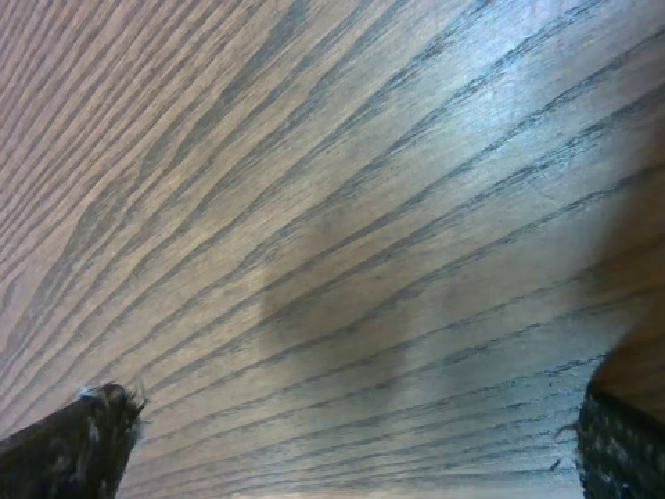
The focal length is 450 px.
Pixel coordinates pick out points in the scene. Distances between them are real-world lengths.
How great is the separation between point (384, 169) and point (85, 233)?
0.404 ft

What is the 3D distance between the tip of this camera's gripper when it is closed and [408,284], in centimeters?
3.0

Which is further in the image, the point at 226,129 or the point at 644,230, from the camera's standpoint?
the point at 226,129

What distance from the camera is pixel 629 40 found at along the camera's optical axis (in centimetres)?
6.9

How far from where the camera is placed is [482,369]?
4.00 inches

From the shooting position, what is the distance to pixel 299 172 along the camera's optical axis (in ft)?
0.37

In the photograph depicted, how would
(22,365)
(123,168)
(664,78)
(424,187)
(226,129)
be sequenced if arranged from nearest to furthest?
(664,78)
(424,187)
(226,129)
(123,168)
(22,365)

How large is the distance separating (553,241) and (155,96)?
4.35 inches

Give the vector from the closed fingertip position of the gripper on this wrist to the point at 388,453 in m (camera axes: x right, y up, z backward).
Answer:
(0.009, -0.023, -0.030)

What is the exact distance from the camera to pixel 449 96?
8.7 cm

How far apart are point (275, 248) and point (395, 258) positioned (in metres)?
0.04

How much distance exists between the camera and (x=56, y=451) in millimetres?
72

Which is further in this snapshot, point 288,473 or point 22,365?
point 22,365

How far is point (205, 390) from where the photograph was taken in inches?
6.31

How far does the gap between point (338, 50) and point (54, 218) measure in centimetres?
13.6

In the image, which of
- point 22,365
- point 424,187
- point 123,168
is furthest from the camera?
point 22,365

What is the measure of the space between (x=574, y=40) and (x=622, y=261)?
4.1 centimetres

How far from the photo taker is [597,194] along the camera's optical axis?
0.258ft

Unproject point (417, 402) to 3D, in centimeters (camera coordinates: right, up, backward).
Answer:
(2.2, -3.9, -11.4)

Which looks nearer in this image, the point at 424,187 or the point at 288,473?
the point at 424,187

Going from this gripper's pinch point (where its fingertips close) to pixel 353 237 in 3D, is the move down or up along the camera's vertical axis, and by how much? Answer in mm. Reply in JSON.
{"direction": "up", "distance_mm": 37}

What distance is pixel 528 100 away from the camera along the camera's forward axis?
3.15 inches

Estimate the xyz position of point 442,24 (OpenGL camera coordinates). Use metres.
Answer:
(0.021, 0.043, -0.084)

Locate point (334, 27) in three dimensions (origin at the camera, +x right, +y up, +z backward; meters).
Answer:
(0.001, 0.047, -0.095)

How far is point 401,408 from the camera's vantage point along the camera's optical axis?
11.8 cm

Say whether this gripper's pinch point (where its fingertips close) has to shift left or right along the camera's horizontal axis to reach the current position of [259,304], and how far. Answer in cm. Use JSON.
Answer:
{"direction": "left", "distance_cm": 2.8}

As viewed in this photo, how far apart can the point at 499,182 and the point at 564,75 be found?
0.02 meters
